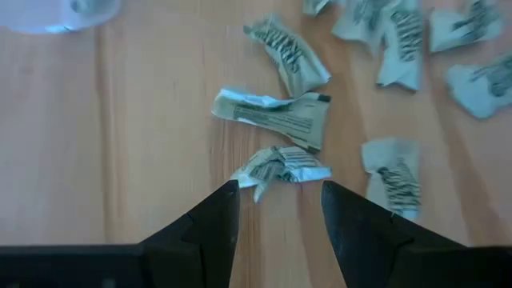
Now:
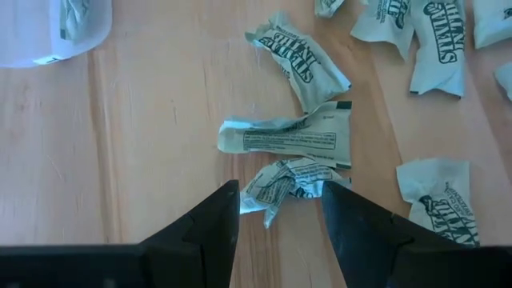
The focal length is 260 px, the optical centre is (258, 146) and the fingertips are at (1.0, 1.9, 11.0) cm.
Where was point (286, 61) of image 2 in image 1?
[277, 53]
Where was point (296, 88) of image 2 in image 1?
[284, 75]
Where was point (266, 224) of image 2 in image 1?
[255, 197]
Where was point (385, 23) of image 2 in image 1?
[359, 25]
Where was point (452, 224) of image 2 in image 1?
[401, 189]
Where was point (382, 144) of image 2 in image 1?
[351, 127]
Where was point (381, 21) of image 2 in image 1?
[356, 23]
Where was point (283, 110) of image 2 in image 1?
[270, 89]
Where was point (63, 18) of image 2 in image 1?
out of view
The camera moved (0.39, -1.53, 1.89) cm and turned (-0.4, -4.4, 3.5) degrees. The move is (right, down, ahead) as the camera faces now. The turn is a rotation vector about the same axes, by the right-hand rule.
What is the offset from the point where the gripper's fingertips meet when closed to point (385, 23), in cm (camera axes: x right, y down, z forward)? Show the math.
In image 1: (359, 25)
Lens distortion: small
Without the rotation = (359, 25) rotated by (0.4, 4.4, -3.5) degrees = (375, 12)
Parallax in y = 12 - 23 = -11 px
Pixels from centre = 12 - 146 = -134 px
Depth = (focal length × move down - pixels from centre × move ahead) / parallax = (260 × (-1.53) - (-134) × 1.89) / (-11) = (-397.8 - (-253.26)) / (-11) = -144.54 / (-11) = 13.1 cm
Right of the camera = (x - centre x) × depth / focal length = (385 - 258) × 13.1 / 260 = 6.4 cm
Down from the camera = (y - centre y) × depth / focal length = (23 - 146) × 13.1 / 260 = -6.2 cm
From the fingertips = (right, down, depth) - fingertips = (6.4, -6.2, 13.1) - (1.0, 1.9, 11.0) = (5.4, -8.1, 2.1) cm
Between the fingers? no
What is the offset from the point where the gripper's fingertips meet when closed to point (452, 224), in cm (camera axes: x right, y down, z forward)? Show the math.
In image 1: (401, 189)
Lens distortion: small
Without the rotation = (401, 189) rotated by (0.4, 4.4, -3.5) degrees = (430, 179)
Parallax in y = 179 - 224 = -45 px
Pixels from centre = 179 - 146 = 33 px
Depth = (focal length × move down - pixels from centre × move ahead) / parallax = (260 × (-1.53) - 33 × 1.89) / (-45) = (-397.8 - 62.37) / (-45) = -460.17 / (-45) = 10.2 cm
Right of the camera = (x - centre x) × depth / focal length = (452 - 258) × 10.2 / 260 = 7.6 cm
Down from the camera = (y - centre y) × depth / focal length = (224 - 146) × 10.2 / 260 = 3.1 cm
From the fingertips = (right, down, depth) - fingertips = (7.6, 3.1, 10.2) - (1.0, 1.9, 11.0) = (6.6, 1.2, -0.8) cm
Between the fingers? no
